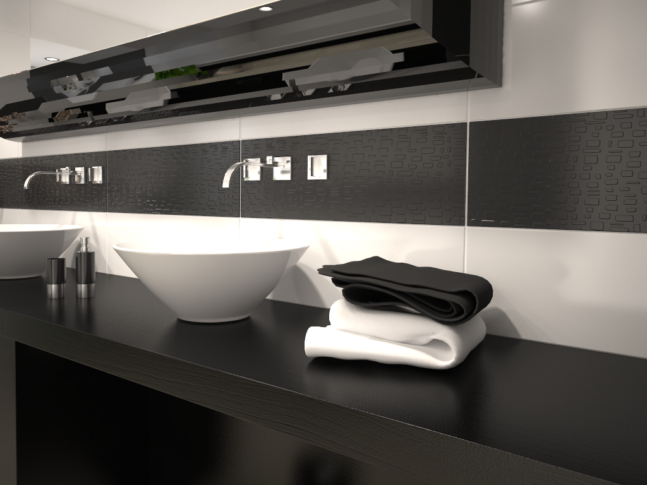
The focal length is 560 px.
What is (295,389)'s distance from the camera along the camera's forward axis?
40.2 inches

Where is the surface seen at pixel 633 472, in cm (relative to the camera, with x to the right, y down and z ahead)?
(40, 32, 72)

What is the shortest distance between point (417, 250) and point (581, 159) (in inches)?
19.3

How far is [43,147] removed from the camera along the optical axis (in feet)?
9.43

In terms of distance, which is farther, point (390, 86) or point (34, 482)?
point (34, 482)

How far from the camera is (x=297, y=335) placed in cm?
143

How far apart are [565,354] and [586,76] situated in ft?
2.12

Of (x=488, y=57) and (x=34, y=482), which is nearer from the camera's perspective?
(x=488, y=57)

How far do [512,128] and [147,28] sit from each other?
1.24m

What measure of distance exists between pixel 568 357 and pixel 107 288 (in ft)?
5.33

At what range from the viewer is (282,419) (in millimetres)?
1028

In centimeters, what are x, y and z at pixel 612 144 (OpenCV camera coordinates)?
(66, -18, 128)

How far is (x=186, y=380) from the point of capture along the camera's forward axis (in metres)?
1.19

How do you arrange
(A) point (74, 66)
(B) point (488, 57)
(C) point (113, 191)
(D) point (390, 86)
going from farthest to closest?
(C) point (113, 191), (A) point (74, 66), (D) point (390, 86), (B) point (488, 57)

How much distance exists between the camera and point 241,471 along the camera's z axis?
178cm

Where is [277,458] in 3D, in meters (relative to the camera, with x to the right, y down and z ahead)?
(-0.14, 0.71, 1.69)

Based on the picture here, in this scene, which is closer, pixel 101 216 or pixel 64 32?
pixel 64 32

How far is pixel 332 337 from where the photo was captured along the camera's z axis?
118 cm

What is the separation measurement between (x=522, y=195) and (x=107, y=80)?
1.54 metres

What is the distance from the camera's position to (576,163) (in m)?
1.32

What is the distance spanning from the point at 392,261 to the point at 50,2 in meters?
1.77

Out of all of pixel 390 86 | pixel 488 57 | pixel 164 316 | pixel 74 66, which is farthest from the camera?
pixel 74 66

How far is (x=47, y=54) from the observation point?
90.6 inches
